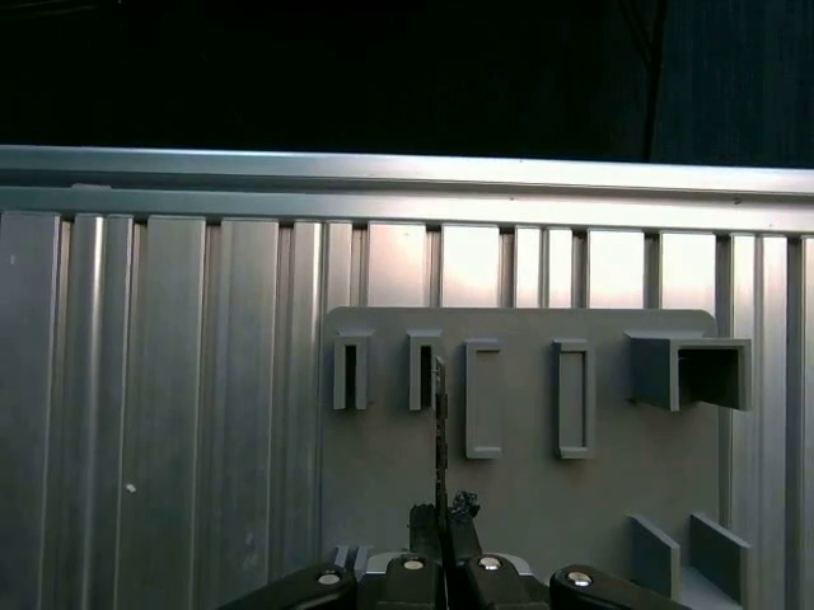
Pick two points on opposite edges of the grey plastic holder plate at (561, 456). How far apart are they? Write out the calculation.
True size ≈ 20.9 cm
Edge pixels: (323, 441), (717, 445)
Apparent size = √((717 - 323)² + (445 - 441)²) = 394 px
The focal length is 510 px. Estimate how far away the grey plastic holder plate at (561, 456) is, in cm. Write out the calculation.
Distance = focal length × true size / apparent size = 510 × 20.9 / 394 = 27.1 cm
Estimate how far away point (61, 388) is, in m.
0.266
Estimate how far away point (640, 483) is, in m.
0.263
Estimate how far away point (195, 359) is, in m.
0.269
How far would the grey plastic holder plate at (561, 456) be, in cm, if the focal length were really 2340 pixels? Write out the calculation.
Distance = focal length × true size / apparent size = 2340 × 20.9 / 394 = 124.1 cm
